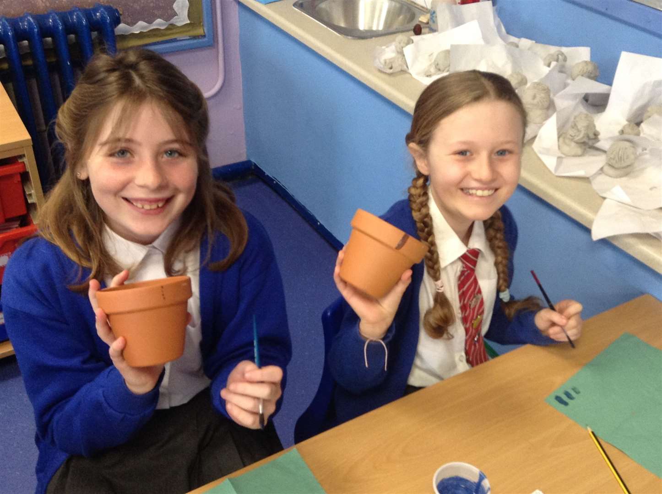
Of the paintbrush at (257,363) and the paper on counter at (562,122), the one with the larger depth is the paper on counter.
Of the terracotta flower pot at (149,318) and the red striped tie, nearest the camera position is the terracotta flower pot.
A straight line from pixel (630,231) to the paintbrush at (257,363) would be 0.85 m long.
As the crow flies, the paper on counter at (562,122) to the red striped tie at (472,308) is 0.61 m.
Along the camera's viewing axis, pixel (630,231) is 1.90 m out.
